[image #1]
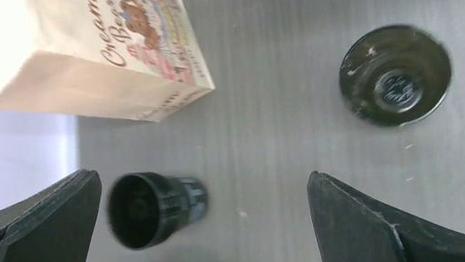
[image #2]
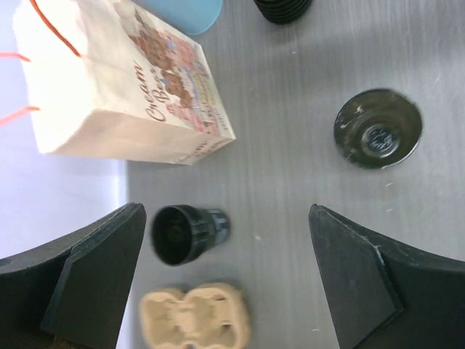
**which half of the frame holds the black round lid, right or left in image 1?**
right

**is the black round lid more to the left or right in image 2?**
right

